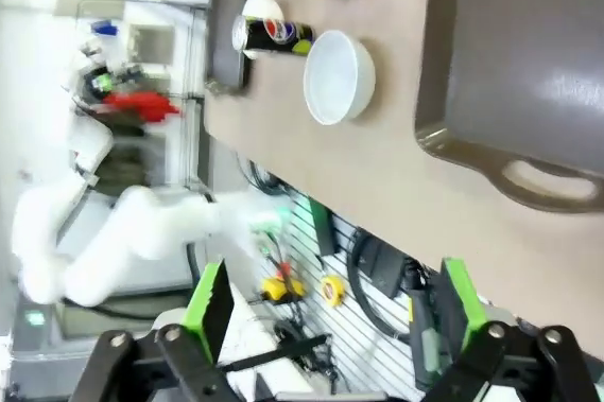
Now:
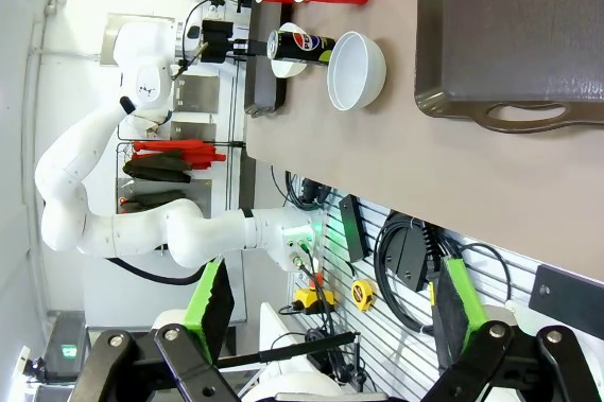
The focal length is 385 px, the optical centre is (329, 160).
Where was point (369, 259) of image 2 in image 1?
[341, 256]
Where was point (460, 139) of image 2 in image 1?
[464, 184]
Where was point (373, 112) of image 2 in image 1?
[358, 124]
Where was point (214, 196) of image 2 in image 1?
[170, 152]
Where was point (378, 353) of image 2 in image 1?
[350, 350]
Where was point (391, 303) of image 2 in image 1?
[363, 304]
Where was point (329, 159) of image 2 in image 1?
[302, 162]
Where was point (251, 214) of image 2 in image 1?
[214, 200]
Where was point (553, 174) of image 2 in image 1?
[569, 250]
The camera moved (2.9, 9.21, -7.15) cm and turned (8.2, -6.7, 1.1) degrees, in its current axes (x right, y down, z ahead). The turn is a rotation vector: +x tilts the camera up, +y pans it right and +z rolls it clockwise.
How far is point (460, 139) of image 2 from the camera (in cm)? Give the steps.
In image 1: (464, 184)
Lens distortion: too large to triangulate
Estimated depth ≈ 40.2 cm
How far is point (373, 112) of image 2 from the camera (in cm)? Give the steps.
In image 1: (358, 124)
Lens distortion: small
Without the rotation = (358, 124) rotated by (-8.2, 6.7, -1.1) degrees = (404, 178)
Shift in y = 178 - 112 = 66 px
Pixels from centre = 178 - 160 = 18 px
Depth = (focal length · move down - pixels from centre · move ahead) / shift = (385 · 9.21 - 18 · (-7.15)) / 66 = (3545.85 - (-128.7)) / 66 = 3674.55 / 66 = 55.7 cm
